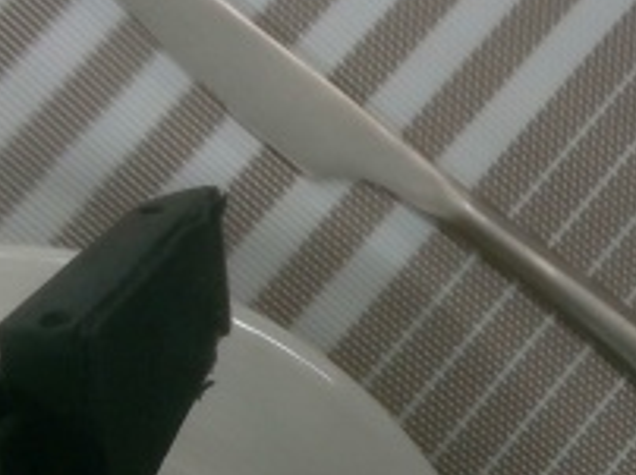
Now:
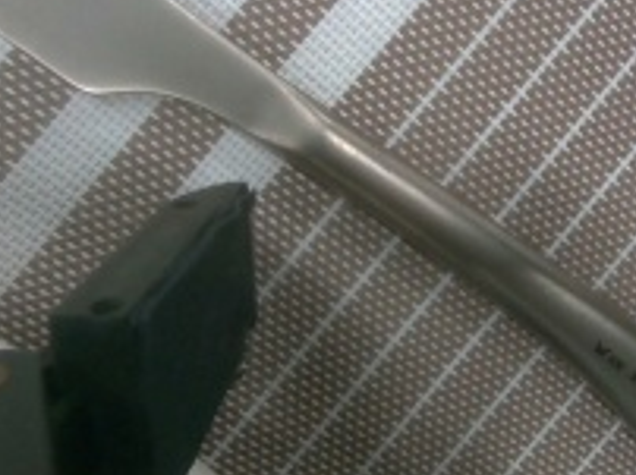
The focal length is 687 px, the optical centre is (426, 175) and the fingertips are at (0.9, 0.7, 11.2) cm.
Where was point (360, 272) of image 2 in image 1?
[486, 311]
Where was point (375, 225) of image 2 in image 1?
[497, 276]
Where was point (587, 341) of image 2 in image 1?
out of view
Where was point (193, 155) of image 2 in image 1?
[372, 221]
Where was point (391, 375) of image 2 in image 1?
[507, 395]
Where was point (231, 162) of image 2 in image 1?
[398, 226]
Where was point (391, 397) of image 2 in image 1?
[507, 412]
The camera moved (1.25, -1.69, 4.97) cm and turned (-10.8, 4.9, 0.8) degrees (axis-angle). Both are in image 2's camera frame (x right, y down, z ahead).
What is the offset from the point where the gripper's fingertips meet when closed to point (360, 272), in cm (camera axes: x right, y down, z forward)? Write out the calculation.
Match in image 1: (486, 311)
Lens distortion: small
Without the rotation = (486, 311) rotated by (10.8, -4.9, -0.8) degrees = (427, 179)
Parallax in y = 179 − 272 = -93 px
Pixels from centre = 179 − 175 = 4 px
Depth = (focal length × move down − pixels from centre × move ahead) / parallax = (687 × (-1.69) − 4 × 4.97) / (-93) = (-1161.03 − 19.88) / (-93) = -1180.91 / (-93) = 12.7 cm
Right of the camera = (x − centre x) × depth / focal length = (360 − 426) × 12.7 / 687 = -1.2 cm
Down from the camera = (y − centre y) × depth / focal length = (272 − 175) × 12.7 / 687 = 1.8 cm
From the fingertips = (right, down, depth) − fingertips = (-1.2, 1.8, 12.7) − (0.9, 0.7, 11.2) = (-2.1, 1.1, 1.5) cm
Between the fingers? maybe
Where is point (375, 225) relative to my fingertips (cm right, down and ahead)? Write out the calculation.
Match in image 1: (497, 276)
Lens distortion: small
Without the rotation = (497, 276) rotated by (10.8, -4.9, -0.8) degrees = (438, 145)
Parallax in y = 145 − 225 = -80 px
Pixels from centre = 145 − 175 = -30 px
Depth = (focal length × move down − pixels from centre × move ahead) / parallax = (687 × (-1.69) − (-30) × 4.97) / (-80) = (-1161.03 − (-149.1)) / (-80) = -1011.93 / (-80) = 12.6 cm
Right of the camera = (x − centre x) × depth / focal length = (375 − 426) × 12.6 / 687 = -0.9 cm
Down from the camera = (y − centre y) × depth / focal length = (225 − 175) × 12.6 / 687 = 0.9 cm
From the fingertips = (right, down, depth) − fingertips = (-0.9, 0.9, 12.6) − (0.9, 0.7, 11.2) = (-1.8, 0.2, 1.4) cm
Between the fingers? maybe
